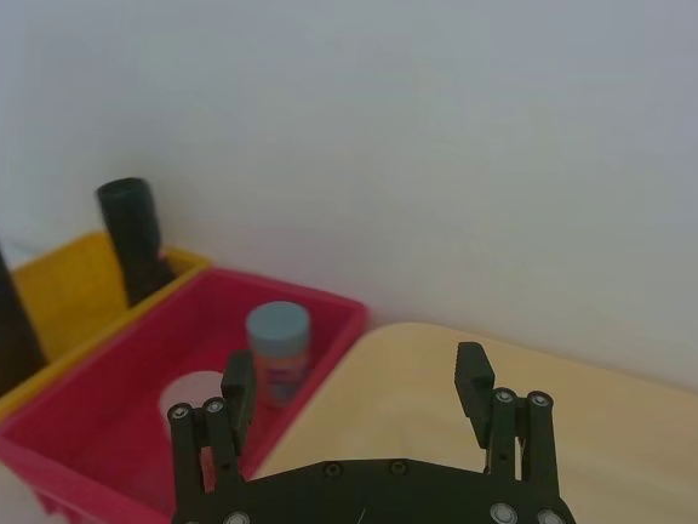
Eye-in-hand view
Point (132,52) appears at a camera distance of 42.3 cm.
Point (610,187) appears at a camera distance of 30.6 cm.
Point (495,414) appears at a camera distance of 14.6 cm.
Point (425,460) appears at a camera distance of 36.6 cm.
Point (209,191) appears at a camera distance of 46.0 cm.
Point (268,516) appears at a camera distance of 10.3 cm.
